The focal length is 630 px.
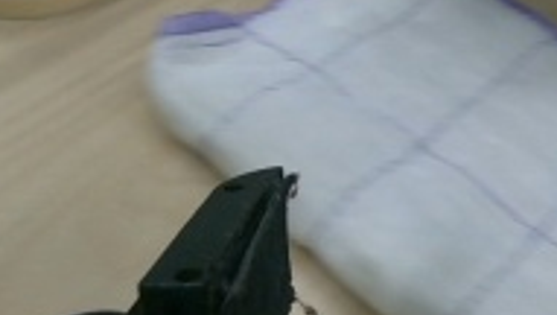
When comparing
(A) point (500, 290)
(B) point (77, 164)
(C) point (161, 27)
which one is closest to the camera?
(A) point (500, 290)

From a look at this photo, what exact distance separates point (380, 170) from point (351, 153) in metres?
0.01

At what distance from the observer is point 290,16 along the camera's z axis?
0.23 meters

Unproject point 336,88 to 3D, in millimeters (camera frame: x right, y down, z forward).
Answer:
(20, -23, 210)

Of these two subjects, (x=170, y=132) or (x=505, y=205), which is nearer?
(x=505, y=205)

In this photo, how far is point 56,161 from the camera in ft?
0.66

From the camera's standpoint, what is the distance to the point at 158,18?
9.49 inches

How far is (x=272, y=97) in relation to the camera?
0.21 m

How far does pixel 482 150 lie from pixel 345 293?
0.223 feet

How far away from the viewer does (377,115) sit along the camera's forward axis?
20.5 centimetres

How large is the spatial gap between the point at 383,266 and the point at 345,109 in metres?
0.06

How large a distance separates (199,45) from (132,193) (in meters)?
0.06

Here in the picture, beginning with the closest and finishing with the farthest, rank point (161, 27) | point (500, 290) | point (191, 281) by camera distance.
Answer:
point (191, 281) < point (500, 290) < point (161, 27)

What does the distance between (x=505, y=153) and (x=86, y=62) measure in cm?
14.3

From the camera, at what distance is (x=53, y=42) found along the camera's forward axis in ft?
0.76

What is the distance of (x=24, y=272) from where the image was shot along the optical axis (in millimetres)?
178

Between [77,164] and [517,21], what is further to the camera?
[517,21]

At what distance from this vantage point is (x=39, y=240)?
0.18 m

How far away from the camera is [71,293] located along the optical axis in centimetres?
17.4

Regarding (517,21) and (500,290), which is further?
(517,21)

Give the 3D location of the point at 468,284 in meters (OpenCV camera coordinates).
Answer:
(0.052, 0.035, 0.166)

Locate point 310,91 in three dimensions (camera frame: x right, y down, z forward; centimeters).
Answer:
(1.1, -2.1, 20.8)

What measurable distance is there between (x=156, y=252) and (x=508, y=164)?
110 mm
